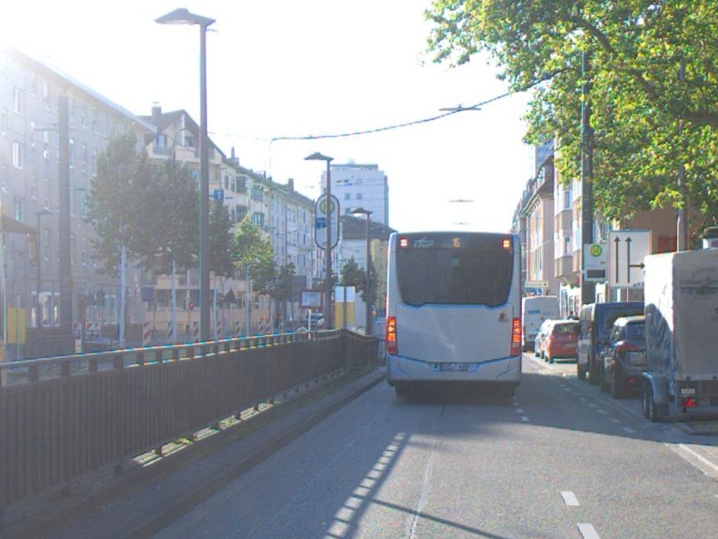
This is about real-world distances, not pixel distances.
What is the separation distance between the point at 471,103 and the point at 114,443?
40.3m

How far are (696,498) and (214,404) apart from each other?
5.61 m

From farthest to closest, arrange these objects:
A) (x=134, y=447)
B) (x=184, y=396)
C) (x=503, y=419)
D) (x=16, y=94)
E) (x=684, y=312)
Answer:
(x=16, y=94), (x=503, y=419), (x=684, y=312), (x=184, y=396), (x=134, y=447)

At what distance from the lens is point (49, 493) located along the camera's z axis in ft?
29.6

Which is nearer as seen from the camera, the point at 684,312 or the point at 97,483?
the point at 97,483

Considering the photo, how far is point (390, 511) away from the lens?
10.8m

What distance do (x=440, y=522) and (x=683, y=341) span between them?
412 inches

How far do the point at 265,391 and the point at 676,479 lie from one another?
22.7ft

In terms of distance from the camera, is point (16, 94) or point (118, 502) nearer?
point (118, 502)

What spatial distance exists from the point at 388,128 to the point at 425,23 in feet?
21.2

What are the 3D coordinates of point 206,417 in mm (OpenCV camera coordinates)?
(-1605, 1492, 14389)

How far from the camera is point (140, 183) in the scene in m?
51.7

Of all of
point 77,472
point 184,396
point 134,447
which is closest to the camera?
point 77,472

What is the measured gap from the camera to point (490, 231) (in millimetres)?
24303

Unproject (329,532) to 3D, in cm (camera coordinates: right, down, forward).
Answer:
(-21, 180, 967)

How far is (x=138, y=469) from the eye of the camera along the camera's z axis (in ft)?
37.2

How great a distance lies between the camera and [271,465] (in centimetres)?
1427

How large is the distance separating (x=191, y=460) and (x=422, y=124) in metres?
32.4

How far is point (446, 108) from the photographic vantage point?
50.0 m

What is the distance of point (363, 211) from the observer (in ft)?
132

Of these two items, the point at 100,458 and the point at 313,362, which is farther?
the point at 313,362

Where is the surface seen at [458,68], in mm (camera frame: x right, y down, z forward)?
(2919, -5569, 39278)

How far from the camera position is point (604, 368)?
29.4 m
